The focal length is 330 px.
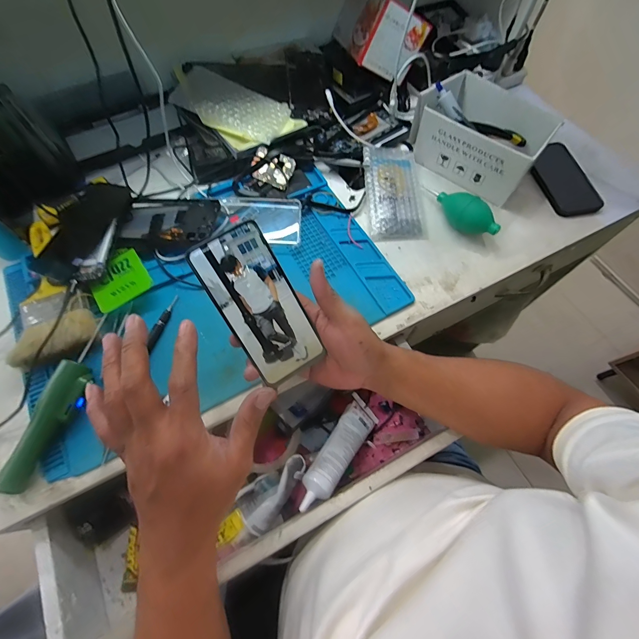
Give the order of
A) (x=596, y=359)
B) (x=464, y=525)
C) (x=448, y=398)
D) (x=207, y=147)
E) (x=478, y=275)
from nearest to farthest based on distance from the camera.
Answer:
(x=464, y=525) < (x=448, y=398) < (x=478, y=275) < (x=207, y=147) < (x=596, y=359)

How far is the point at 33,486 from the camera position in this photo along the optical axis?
1.157 feet

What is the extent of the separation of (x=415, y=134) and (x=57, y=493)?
699 millimetres

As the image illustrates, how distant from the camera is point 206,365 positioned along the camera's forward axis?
16.34 inches

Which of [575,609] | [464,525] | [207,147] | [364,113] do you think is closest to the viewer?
[575,609]

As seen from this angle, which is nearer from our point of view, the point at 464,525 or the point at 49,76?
the point at 464,525

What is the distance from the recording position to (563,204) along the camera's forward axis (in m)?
0.54

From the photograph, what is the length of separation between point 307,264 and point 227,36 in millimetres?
499

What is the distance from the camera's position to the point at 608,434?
0.29m

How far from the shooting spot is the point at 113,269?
1.475 feet

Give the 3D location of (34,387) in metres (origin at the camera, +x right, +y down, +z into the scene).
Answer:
(-0.335, 0.079, 0.393)

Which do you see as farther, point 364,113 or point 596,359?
point 596,359

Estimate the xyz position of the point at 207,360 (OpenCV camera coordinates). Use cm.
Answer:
(-14.0, 5.1, 41.8)

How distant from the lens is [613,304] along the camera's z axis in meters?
1.32

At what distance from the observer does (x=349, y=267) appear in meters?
0.48

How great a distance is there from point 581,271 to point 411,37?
1.24 m

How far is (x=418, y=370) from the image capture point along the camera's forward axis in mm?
362

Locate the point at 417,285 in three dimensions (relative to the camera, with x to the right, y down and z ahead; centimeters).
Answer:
(13.9, -4.8, 47.7)

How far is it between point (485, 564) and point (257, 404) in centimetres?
20.8

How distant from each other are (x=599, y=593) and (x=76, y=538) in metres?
0.51

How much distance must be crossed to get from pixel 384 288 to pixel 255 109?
363mm

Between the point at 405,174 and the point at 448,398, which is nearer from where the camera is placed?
the point at 448,398

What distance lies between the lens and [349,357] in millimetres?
344
